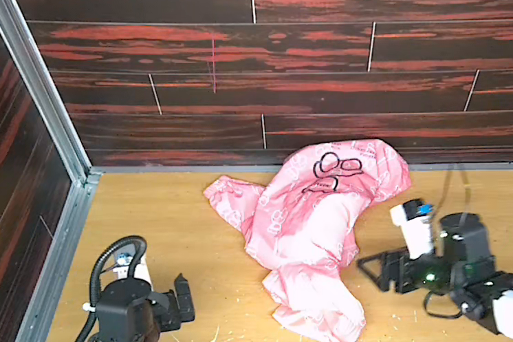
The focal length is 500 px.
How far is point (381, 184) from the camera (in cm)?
113.6
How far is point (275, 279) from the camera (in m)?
0.985
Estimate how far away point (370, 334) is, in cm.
95.3
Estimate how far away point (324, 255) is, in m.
0.972
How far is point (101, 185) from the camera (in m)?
1.214
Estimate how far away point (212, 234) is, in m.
1.114
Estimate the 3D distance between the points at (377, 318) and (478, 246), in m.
0.329
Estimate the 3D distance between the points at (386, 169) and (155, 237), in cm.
54.2
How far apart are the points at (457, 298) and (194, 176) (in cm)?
72.5
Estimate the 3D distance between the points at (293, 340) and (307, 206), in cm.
26.4
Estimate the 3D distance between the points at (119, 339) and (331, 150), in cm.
70.3
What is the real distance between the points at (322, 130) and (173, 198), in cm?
38.0
